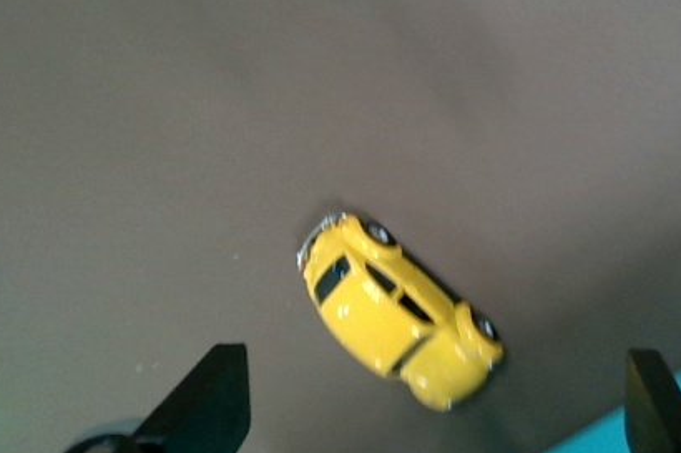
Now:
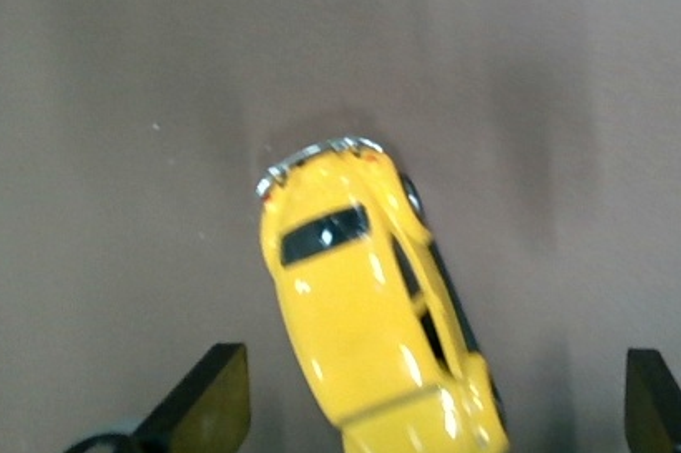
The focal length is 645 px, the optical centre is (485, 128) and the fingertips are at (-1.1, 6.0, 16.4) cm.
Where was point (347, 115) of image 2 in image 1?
[326, 202]
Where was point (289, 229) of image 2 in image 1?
[317, 281]
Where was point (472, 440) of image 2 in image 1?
[474, 356]
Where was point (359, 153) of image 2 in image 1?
[337, 224]
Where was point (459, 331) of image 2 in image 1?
[440, 294]
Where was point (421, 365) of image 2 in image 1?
[415, 324]
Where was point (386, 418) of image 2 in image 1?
[414, 361]
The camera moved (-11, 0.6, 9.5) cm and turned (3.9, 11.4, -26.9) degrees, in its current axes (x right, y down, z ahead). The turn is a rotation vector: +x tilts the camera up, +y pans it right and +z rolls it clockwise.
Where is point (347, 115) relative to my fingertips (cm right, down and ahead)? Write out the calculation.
Match in image 1: (326, 202)
Lens distortion: small
Corrected for the turn = (326, 202) rotated by (-3.9, -11.4, 26.9) degrees = (155, 134)
Disparity in x = 155 - 347 = -192 px
Pixels from centre = 155 - 485 = -330 px
Depth = (focal length * move right - pixels from centre * move ahead) / disparity = (645 * (-11) - (-330) * 9.5) / (-192) = (-7095 - (-3135)) / (-192) = -3960 / (-192) = 20.6 cm
Right of the camera = (x - centre x) * depth / focal length = (347 - 485) * 20.6 / 645 = -4.4 cm
Down from the camera = (y - centre y) * depth / focal length = (115 - 128) * 20.6 / 645 = -0.4 cm
Offset = (right, down, depth) - fingertips = (-4.4, -0.4, 20.6) - (-1.1, 6.0, 16.4) = (-3.3, -6.4, 4.2) cm
If I closed now, would that point be between the fingertips? no
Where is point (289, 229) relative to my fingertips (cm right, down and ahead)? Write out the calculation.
Match in image 1: (317, 281)
Lens distortion: small
Corrected for the turn = (317, 281) rotated by (-3.9, -11.4, 26.9) degrees = (102, 208)
Disparity in x = 102 - 289 = -187 px
Pixels from centre = 102 - 485 = -383 px
Depth = (focal length * move right - pixels from centre * move ahead) / disparity = (645 * (-11) - (-383) * 9.5) / (-187) = (-7095 - (-3638.5)) / (-187) = -3456.5 / (-187) = 18.5 cm
Right of the camera = (x - centre x) * depth / focal length = (289 - 485) * 18.5 / 645 = -5.6 cm
Down from the camera = (y - centre y) * depth / focal length = (229 - 128) * 18.5 / 645 = 2.9 cm
Offset = (right, down, depth) - fingertips = (-5.6, 2.9, 18.5) - (-1.1, 6.0, 16.4) = (-4.5, -3.1, 2.1) cm
If I closed now, would that point be between the fingertips? no
